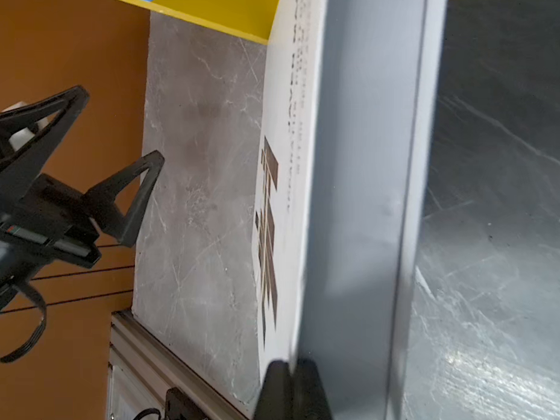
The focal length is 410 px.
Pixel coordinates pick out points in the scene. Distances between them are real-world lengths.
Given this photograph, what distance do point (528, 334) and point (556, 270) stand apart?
0.036 m

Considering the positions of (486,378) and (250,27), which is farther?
(250,27)

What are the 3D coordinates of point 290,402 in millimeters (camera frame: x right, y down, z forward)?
(2, 34, 84)

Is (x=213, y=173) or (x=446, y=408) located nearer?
(x=446, y=408)

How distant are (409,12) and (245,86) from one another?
0.340 meters

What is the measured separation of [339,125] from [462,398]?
0.226m

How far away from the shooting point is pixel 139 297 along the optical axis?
0.609m

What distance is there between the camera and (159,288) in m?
0.557

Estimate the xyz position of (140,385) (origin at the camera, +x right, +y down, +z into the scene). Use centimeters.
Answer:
(-19.3, 22.2, 60.6)

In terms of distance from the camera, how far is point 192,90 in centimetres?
48.5

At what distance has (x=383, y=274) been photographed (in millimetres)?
91

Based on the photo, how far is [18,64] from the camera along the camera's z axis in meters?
0.532

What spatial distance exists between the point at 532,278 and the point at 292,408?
0.188 m

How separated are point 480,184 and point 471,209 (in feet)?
0.049

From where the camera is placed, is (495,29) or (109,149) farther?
(109,149)

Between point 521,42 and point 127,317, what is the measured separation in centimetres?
63.4

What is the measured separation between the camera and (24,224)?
0.278m

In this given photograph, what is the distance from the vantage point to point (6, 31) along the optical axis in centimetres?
51.7

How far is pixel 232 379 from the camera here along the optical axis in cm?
43.1

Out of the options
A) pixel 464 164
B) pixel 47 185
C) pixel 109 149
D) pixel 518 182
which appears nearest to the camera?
pixel 518 182

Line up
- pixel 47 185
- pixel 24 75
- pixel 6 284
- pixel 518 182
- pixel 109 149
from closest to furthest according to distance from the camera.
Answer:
pixel 518 182 < pixel 6 284 < pixel 47 185 < pixel 24 75 < pixel 109 149

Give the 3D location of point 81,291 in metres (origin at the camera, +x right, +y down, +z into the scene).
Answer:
(-0.304, 0.112, 0.655)

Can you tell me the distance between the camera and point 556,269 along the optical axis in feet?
0.687
